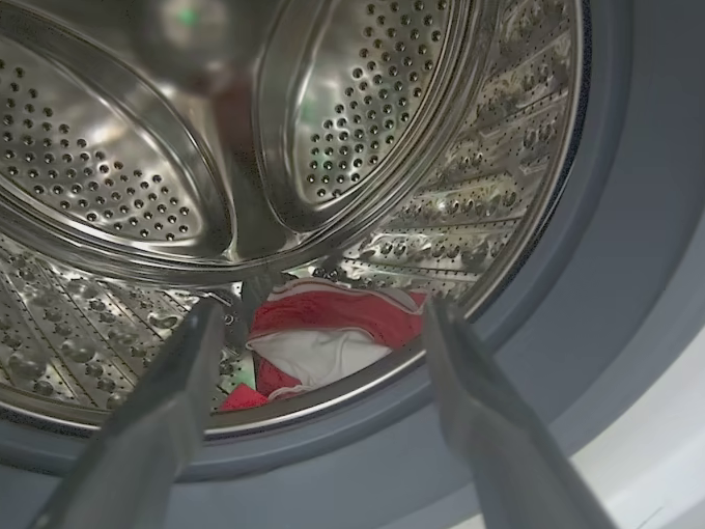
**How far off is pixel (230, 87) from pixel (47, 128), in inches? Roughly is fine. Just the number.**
7

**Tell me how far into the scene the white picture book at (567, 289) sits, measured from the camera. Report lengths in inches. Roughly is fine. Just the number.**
not in this picture

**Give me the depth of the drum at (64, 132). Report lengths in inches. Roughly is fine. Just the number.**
19

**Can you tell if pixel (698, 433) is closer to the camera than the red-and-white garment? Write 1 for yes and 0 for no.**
1

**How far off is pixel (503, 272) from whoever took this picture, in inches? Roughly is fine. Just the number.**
11

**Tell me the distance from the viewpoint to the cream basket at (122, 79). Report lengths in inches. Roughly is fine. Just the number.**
no cream basket in this image

